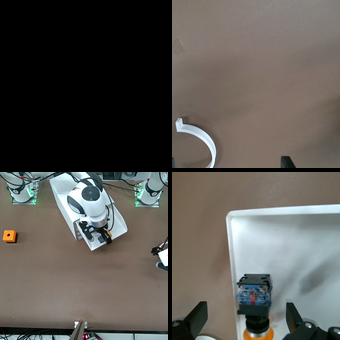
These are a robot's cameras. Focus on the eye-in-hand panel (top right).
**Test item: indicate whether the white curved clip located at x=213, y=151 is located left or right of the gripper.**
left

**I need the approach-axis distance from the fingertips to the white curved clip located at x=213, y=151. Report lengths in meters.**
0.266 meters

